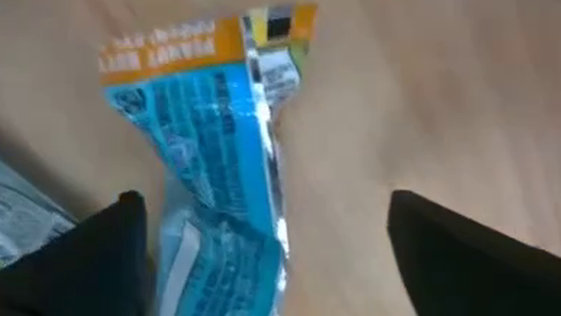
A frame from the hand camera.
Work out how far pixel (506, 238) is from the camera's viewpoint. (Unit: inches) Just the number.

3.3

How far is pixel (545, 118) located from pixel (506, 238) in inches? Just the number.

1.6

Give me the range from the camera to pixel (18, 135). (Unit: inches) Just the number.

4.9

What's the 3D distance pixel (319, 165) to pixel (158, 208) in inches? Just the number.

1.9

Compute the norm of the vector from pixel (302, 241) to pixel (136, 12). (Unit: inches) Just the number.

3.0

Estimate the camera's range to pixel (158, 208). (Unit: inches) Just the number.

5.3

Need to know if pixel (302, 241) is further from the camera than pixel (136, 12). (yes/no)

Yes

